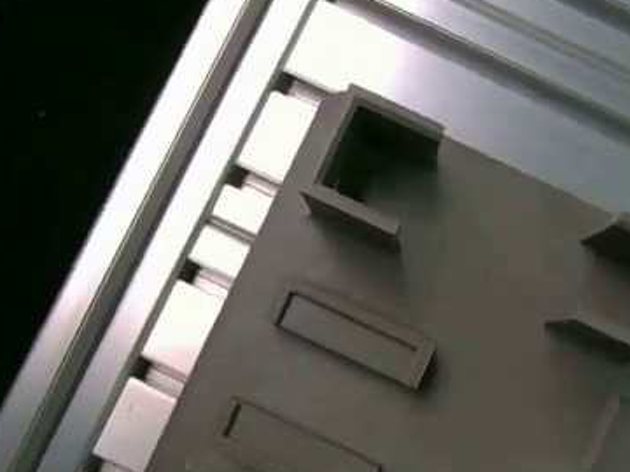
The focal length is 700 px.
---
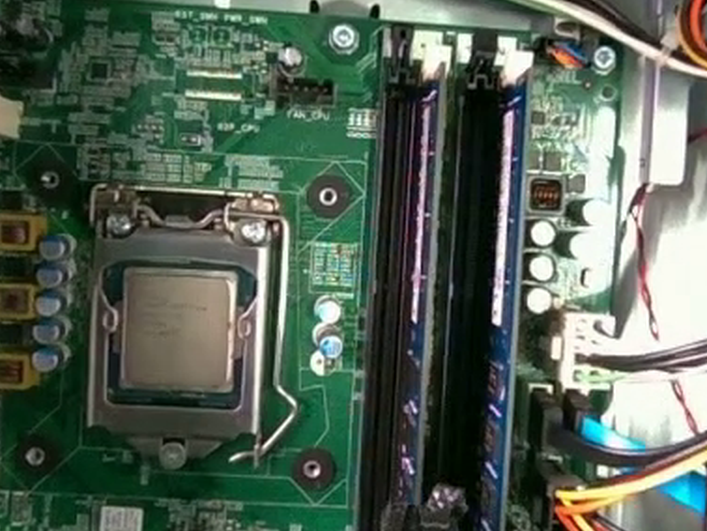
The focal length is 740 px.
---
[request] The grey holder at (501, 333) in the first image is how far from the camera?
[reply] That's 24.1 cm.
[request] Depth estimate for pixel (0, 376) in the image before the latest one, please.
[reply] Depth: 107.1 cm.
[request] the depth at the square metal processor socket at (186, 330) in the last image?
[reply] Around 19.8 cm.
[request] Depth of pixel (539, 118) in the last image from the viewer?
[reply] Around 20.4 cm.
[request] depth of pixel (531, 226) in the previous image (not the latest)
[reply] Depth: 24.6 cm.
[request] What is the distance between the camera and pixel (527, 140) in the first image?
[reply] 25.7 cm from the camera.
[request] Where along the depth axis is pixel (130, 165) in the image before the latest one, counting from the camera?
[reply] It's roughly 27.0 cm from the lens.
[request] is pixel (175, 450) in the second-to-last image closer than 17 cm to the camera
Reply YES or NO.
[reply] NO
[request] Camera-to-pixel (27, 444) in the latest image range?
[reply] It's 20.3 cm away.
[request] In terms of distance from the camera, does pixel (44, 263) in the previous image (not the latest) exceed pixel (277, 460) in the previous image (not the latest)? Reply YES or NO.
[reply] YES
